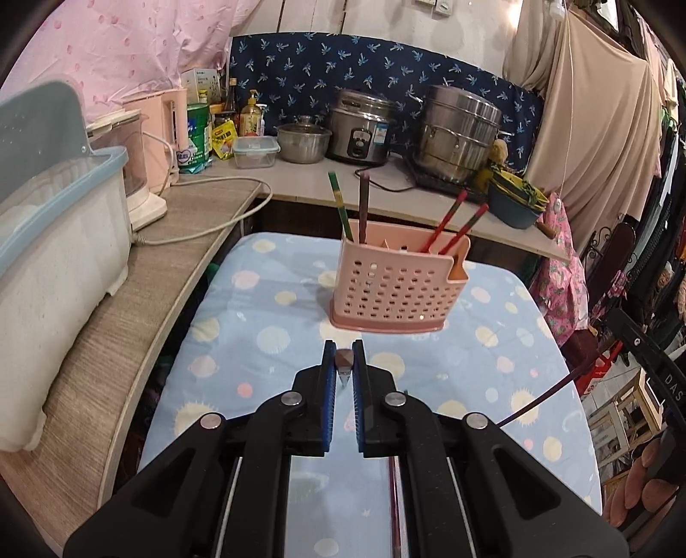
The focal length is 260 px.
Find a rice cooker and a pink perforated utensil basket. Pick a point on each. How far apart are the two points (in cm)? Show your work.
Rice cooker: at (360, 122), depth ≈ 75.7 cm
Pink perforated utensil basket: at (394, 289), depth ≈ 33.7 cm
Offset in the image plane ≈ 52.3 cm
Depth offset = 75.7 - 33.7 = 42.0 cm
Total distance = √(offset in the image plane² + depth offset²) = √(52.3² + 42.0²) = 67.1 cm
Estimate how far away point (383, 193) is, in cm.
71.5
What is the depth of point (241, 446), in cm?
6.0
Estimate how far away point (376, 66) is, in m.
0.82
